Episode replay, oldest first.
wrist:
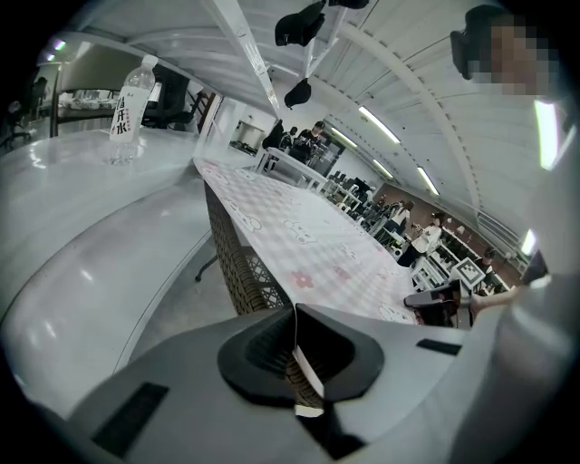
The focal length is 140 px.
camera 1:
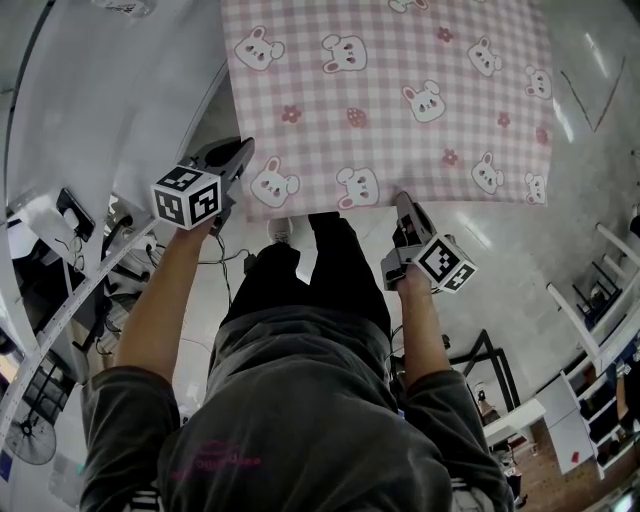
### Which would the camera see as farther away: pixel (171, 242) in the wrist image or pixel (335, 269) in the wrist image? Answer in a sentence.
Comparing how far pixel (171, 242) in the wrist image and pixel (335, 269) in the wrist image are from the camera, the farther is pixel (171, 242) in the wrist image.

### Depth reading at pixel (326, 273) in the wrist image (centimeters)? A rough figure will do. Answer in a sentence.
Pixel (326, 273) in the wrist image appears at a camera distance of 24 cm.

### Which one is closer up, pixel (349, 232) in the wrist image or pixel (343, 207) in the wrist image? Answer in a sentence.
The nearer to the camera, of pixel (349, 232) in the wrist image and pixel (343, 207) in the wrist image, is pixel (349, 232) in the wrist image.

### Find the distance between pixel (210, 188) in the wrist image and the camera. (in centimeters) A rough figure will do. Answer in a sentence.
Measured from the camera, pixel (210, 188) in the wrist image is 23 cm away.

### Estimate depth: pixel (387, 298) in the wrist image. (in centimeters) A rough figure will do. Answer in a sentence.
Looking through the camera, pixel (387, 298) in the wrist image is about 26 cm away.

